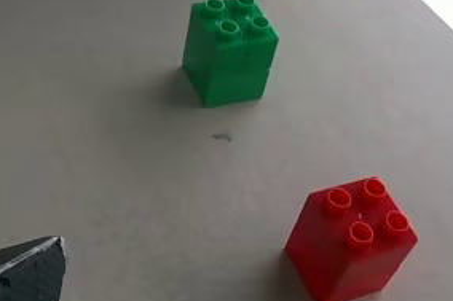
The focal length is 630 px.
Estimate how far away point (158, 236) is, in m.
0.234
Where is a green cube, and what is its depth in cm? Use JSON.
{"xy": [232, 42], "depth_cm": 26.2}
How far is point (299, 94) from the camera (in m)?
0.298
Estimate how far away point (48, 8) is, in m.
0.304
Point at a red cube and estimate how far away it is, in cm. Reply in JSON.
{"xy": [348, 241], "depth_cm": 20.2}
